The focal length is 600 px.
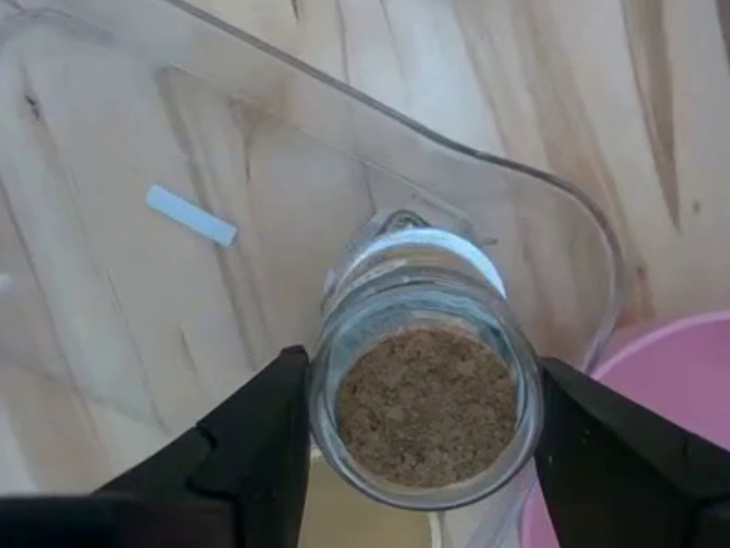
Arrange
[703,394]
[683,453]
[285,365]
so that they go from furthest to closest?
[703,394] > [285,365] > [683,453]

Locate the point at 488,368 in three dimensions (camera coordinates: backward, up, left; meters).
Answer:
(-0.100, -0.016, -0.020)

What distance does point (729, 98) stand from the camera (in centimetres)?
26.6

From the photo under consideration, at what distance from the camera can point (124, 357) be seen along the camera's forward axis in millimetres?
266

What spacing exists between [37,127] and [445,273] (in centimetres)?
21.8

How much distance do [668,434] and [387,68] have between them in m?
0.216

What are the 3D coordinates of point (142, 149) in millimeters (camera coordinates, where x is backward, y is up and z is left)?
(-257, 53, 95)

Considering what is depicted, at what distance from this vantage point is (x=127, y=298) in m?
0.264

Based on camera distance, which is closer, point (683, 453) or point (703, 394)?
point (683, 453)

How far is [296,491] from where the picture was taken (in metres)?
0.089

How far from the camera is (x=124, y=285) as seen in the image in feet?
0.862

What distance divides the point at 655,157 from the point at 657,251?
42 mm

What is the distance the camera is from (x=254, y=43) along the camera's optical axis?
25.5cm

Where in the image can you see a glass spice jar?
[422, 396]

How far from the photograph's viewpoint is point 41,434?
26.8 centimetres

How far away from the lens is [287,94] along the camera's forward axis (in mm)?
257

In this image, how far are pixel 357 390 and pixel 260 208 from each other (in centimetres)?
17.3

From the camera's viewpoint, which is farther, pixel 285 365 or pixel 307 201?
pixel 307 201
